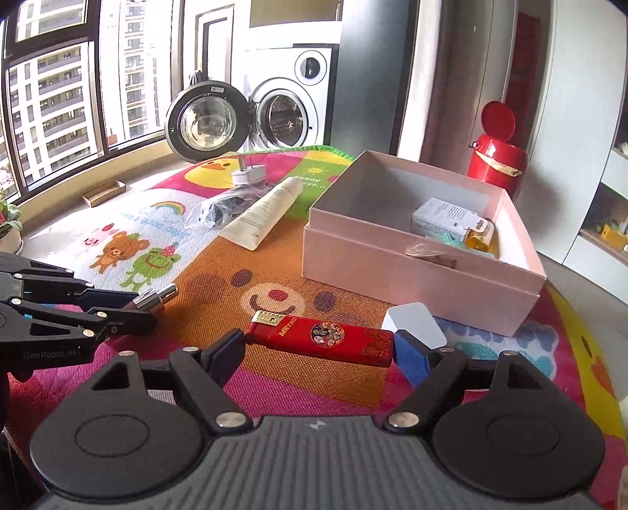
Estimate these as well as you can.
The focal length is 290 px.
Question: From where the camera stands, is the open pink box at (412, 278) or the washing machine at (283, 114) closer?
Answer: The open pink box.

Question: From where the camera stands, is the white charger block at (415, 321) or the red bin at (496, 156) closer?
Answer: The white charger block.

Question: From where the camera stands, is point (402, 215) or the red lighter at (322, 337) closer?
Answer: The red lighter at (322, 337).

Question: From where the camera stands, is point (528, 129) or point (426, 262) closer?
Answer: Point (426, 262).

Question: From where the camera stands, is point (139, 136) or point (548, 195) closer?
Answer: Point (548, 195).

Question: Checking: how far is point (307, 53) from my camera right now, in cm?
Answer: 112.9 centimeters.

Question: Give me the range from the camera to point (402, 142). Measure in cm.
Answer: 115.6 centimeters.

